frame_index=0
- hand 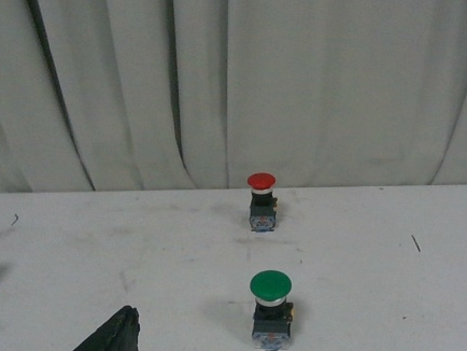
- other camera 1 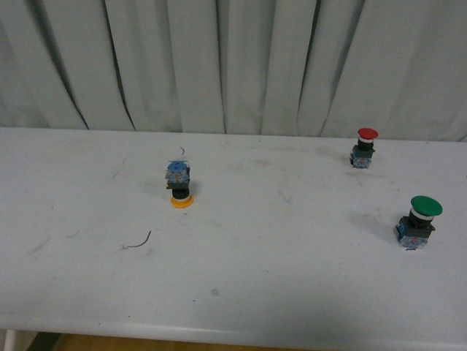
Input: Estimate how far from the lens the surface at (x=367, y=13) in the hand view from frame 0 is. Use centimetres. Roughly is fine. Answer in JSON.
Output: {"estimate_cm": 55}
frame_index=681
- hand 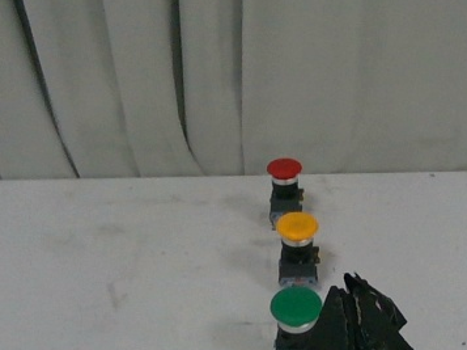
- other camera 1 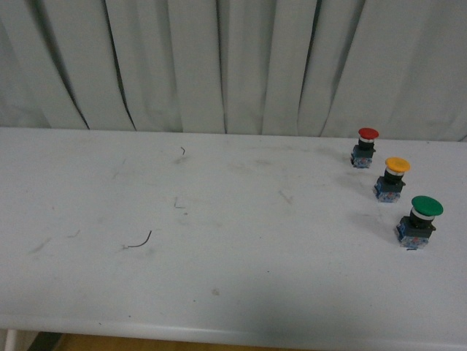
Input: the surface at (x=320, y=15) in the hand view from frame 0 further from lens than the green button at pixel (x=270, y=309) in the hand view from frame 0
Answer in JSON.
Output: {"estimate": true}
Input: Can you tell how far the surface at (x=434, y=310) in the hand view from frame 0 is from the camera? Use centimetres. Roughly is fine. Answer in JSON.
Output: {"estimate_cm": 44}
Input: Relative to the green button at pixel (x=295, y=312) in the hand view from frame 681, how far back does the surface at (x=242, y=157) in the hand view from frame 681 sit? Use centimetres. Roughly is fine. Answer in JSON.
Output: {"estimate_cm": 31}
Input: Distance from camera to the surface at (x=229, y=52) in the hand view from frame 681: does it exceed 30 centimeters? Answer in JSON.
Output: {"estimate": true}
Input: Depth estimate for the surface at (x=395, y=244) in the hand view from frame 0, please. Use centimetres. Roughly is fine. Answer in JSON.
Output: {"estimate_cm": 55}
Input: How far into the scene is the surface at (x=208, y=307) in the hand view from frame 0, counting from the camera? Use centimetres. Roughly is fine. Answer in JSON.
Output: {"estimate_cm": 47}
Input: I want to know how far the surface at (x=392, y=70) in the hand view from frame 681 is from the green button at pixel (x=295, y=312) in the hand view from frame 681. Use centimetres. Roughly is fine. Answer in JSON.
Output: {"estimate_cm": 34}
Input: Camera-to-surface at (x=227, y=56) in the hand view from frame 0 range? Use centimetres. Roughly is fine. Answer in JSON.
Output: {"estimate_cm": 59}
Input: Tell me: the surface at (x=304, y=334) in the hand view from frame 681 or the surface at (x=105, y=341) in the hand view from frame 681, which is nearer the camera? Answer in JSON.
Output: {"estimate": "surface at (x=304, y=334) in the hand view from frame 681"}
